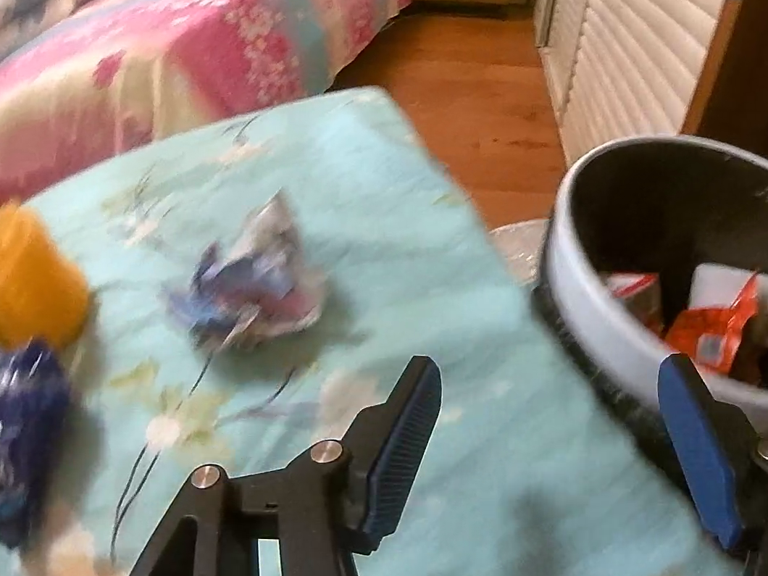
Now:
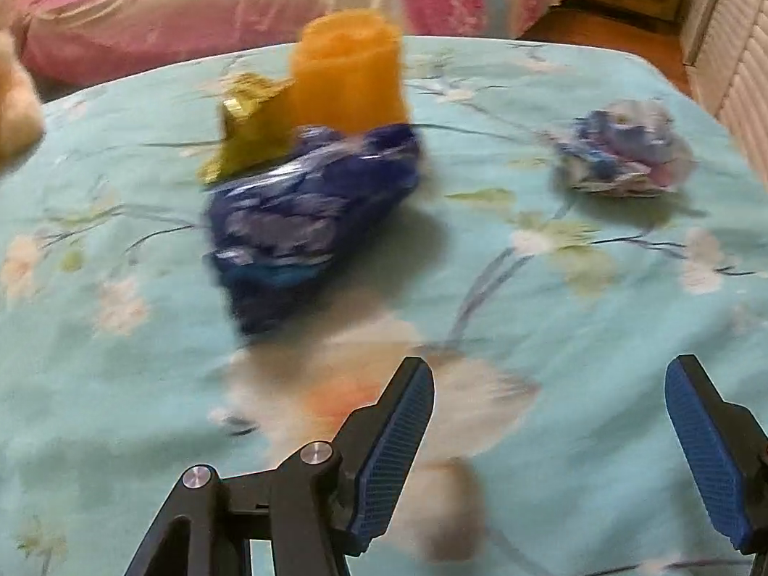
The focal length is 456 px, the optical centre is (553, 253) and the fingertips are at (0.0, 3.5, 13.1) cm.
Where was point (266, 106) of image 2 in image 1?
out of view
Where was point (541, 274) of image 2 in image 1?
[168, 475]
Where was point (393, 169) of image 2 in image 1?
[28, 398]
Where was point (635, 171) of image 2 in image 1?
[244, 320]
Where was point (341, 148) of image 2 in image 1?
[1, 382]
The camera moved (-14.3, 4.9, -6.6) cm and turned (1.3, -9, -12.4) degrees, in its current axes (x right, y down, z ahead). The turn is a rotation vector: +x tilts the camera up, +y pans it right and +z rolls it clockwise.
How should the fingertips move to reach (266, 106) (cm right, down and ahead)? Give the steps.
In image 1: out of view, so can't triangulate
Depth: about 19.0 cm
Right of the camera: about -14.7 cm
Down from the camera: about -7.5 cm
From the fingertips = (right, down, depth) - fingertips = (-14.7, -7.5, 19.0) - (0.0, 3.5, 13.1) = (-14.7, -11.0, 5.9) cm
Between the fingers? no
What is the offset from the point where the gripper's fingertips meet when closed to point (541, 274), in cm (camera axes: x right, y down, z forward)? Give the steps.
In image 1: (168, 475)
Lens distortion: too large to triangulate
Depth: about 20.3 cm
Right of the camera = (x - centre x) * depth / focal length = (541 - 553) * 20.3 / 456 = -0.5 cm
Down from the camera = (y - centre y) * depth / focal length = (274 - 253) * 20.3 / 456 = 0.9 cm
From the fingertips = (right, down, depth) - fingertips = (-0.5, 0.9, 20.3) - (0.0, 3.5, 13.1) = (-0.5, -2.6, 7.2) cm
Between the fingers? no
